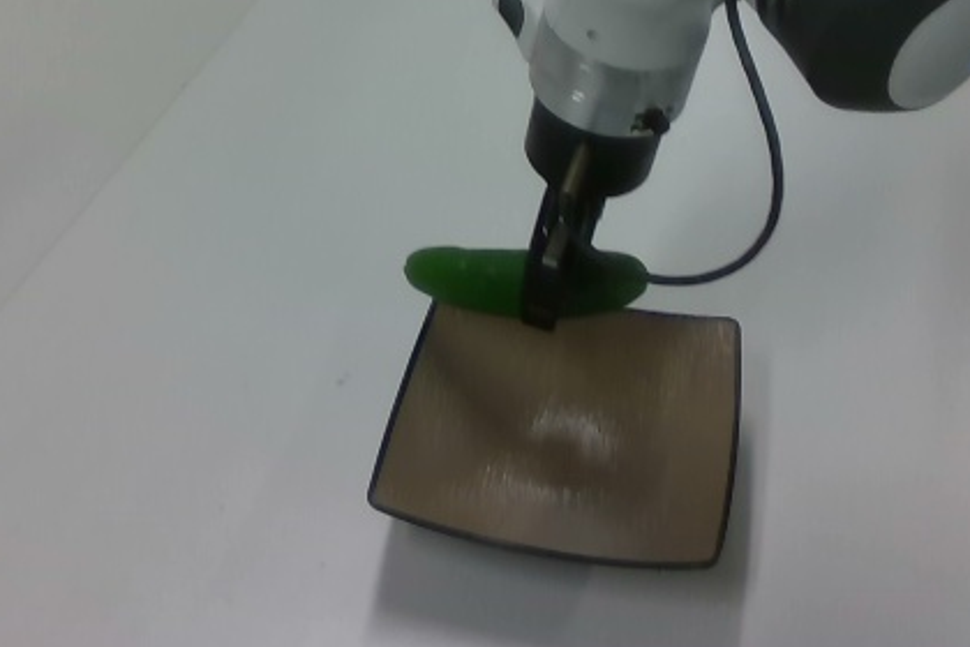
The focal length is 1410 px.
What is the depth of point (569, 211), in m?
0.79
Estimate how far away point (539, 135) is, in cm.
78.0
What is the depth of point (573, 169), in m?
0.77
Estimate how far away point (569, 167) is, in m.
0.77
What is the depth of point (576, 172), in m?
0.77
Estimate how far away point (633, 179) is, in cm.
78.1
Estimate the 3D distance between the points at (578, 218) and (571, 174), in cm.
3.1
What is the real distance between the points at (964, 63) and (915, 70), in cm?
2.8
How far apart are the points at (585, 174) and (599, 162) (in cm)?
1.2
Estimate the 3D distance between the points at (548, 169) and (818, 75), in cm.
16.9
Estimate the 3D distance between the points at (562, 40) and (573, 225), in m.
0.12
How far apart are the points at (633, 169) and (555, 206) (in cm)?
5.0
